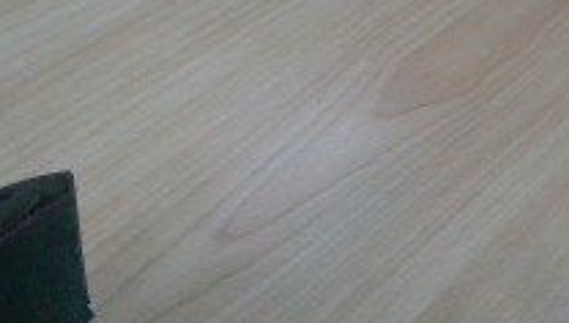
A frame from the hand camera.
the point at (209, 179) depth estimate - 6.3 in
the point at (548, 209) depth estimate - 6.2 in
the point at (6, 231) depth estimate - 2.9 in
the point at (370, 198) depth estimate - 6.2 in
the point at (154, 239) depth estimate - 5.9 in
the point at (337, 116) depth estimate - 6.9 in
